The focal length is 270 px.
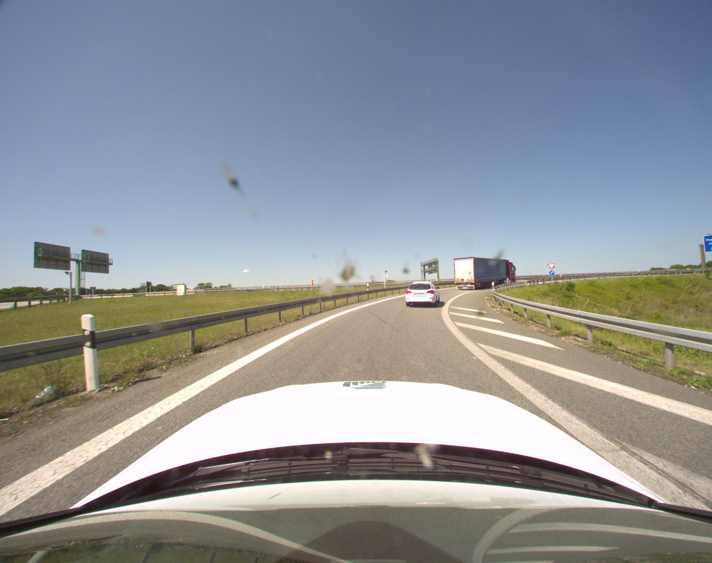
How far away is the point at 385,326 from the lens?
896 centimetres

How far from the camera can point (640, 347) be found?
6.13 metres

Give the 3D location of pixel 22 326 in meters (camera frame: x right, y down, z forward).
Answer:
(-11.23, 1.53, 8.85)

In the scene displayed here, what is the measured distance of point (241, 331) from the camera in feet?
26.9

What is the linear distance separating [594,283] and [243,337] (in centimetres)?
5208

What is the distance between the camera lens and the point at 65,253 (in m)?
48.6

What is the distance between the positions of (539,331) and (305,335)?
22.8 ft

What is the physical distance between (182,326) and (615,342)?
1050 centimetres

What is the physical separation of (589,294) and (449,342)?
4219 cm

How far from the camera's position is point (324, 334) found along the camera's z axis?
7554mm

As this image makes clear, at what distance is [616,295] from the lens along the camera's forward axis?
3793 cm

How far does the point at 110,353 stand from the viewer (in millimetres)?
6076

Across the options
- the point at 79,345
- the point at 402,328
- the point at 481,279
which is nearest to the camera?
the point at 79,345

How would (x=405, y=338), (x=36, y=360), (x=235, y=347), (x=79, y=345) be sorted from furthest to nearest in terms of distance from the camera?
1. (x=405, y=338)
2. (x=235, y=347)
3. (x=79, y=345)
4. (x=36, y=360)

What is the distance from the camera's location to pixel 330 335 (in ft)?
24.5

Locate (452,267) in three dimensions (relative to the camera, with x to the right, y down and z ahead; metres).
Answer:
(11.54, -1.61, 33.77)

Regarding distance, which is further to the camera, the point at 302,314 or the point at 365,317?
the point at 302,314

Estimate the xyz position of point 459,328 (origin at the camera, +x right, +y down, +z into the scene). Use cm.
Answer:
(313, 152, 844)

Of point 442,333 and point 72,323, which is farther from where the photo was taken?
point 72,323

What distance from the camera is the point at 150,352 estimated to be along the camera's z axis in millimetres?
5954

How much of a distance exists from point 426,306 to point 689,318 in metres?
42.1

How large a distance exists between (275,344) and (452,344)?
14.1ft

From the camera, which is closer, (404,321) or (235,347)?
(235,347)
